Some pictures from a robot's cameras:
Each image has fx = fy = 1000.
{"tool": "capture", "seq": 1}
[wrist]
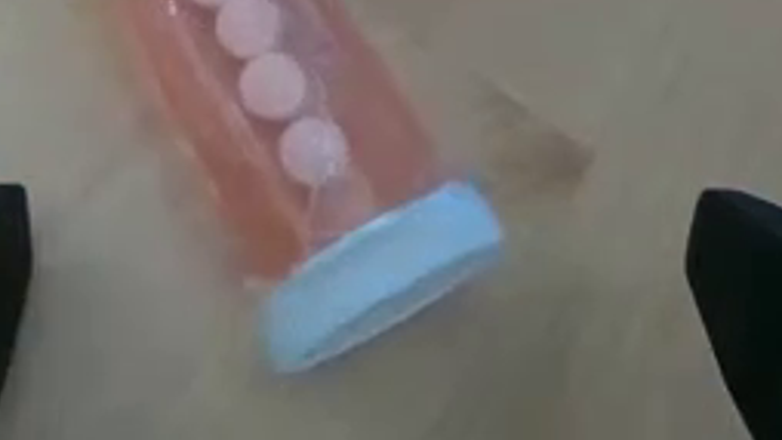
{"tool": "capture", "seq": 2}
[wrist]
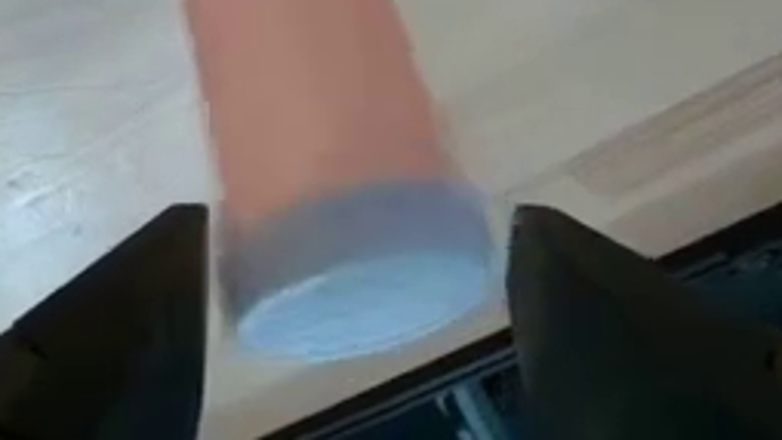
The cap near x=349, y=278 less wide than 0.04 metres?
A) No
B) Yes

B) Yes

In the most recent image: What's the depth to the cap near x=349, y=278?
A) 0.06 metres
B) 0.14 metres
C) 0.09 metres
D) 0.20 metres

C) 0.09 metres

